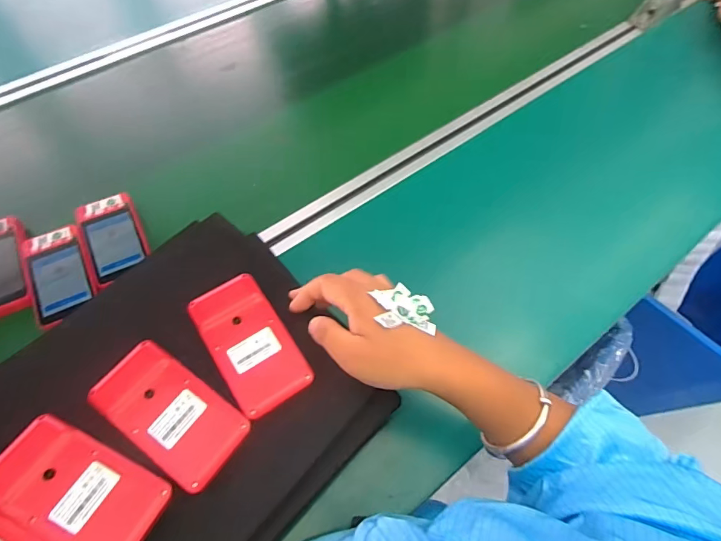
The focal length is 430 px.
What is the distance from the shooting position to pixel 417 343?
0.32 meters

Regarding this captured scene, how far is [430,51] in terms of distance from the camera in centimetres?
105.0

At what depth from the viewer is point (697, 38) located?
72.0 cm

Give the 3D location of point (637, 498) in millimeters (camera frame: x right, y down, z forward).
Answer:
(170, 140, 262)

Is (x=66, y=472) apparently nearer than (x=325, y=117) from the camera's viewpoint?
Yes

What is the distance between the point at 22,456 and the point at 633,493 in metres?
0.42

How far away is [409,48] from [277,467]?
95.7 centimetres

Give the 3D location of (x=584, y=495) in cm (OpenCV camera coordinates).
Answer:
(14.9, 15.0, 28.4)

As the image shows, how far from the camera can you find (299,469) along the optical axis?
1.087ft

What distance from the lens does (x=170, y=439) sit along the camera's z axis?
0.32 m

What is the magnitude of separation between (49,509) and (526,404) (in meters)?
0.34

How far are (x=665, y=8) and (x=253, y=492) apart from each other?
972 millimetres

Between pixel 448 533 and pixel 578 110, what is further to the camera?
pixel 578 110

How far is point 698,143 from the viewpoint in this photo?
2.004ft

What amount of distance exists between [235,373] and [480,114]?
52.6 centimetres

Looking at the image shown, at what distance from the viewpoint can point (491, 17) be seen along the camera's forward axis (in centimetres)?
113.0

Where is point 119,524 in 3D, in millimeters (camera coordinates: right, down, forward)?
(-164, 173, 289)

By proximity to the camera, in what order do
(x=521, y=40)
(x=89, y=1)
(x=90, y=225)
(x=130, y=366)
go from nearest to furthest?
1. (x=130, y=366)
2. (x=90, y=225)
3. (x=521, y=40)
4. (x=89, y=1)

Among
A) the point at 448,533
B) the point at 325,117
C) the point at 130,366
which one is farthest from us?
the point at 325,117

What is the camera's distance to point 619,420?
0.33m

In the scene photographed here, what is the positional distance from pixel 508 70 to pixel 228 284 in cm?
114.2

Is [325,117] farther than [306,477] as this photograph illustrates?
Yes

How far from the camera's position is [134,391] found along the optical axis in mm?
337
